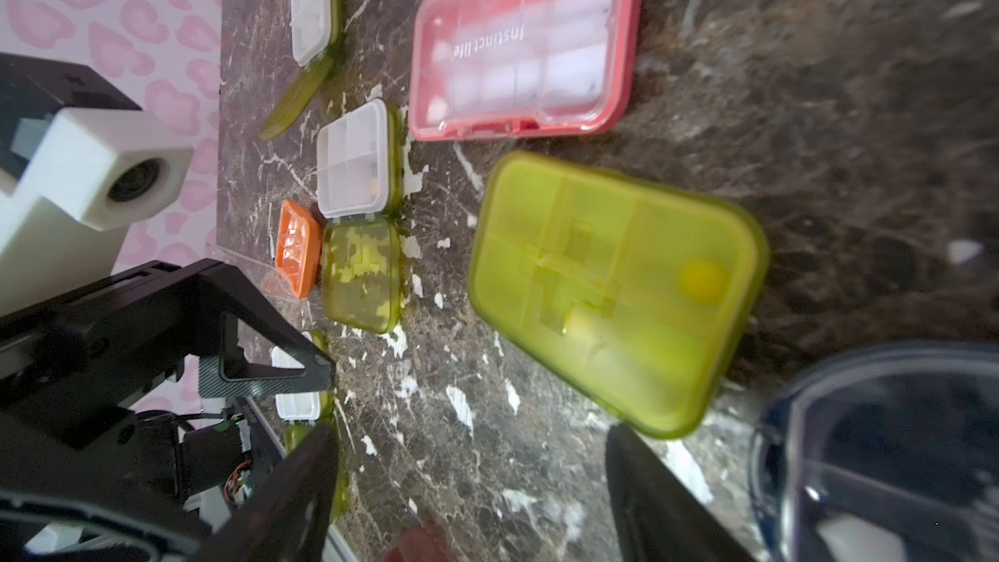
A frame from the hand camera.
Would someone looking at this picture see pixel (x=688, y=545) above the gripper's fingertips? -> No.
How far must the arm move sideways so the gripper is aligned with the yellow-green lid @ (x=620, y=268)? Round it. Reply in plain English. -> Taken left-right from the claw, the yellow-green lid @ (x=620, y=268) is located 5 cm to the right.
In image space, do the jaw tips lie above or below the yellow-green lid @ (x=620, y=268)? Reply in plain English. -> In the picture, the jaw tips are below the yellow-green lid @ (x=620, y=268).
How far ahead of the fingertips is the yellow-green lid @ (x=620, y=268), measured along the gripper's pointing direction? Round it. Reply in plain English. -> In the pointing direction, the distance still to close between the jaws and the yellow-green lid @ (x=620, y=268) is 4 cm.
